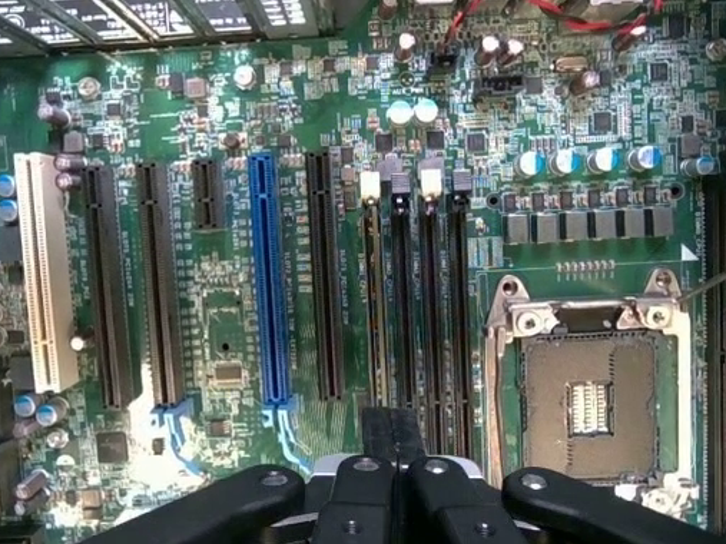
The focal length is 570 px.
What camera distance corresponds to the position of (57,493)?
0.715 feet

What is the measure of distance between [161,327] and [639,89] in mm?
198

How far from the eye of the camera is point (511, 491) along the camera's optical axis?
0.336ft

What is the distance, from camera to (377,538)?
8.4 centimetres

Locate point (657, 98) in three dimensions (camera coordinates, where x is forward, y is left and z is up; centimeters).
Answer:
(20.8, -10.8, 6.4)

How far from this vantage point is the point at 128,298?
21.2 cm

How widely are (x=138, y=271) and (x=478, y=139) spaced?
137 mm

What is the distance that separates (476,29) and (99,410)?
0.666 feet

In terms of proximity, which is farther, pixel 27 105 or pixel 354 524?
pixel 27 105

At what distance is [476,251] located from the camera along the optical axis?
0.21 metres

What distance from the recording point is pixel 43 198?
0.642ft

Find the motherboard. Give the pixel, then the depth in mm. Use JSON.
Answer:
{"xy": [315, 202], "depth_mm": 207}

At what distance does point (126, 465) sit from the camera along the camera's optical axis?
0.22 metres

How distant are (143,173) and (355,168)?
0.254 ft

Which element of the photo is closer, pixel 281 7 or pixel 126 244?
pixel 281 7

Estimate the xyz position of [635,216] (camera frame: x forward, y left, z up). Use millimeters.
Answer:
(206, -98, 20)

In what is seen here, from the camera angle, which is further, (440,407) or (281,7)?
(440,407)

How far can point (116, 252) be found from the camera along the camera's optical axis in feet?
0.69
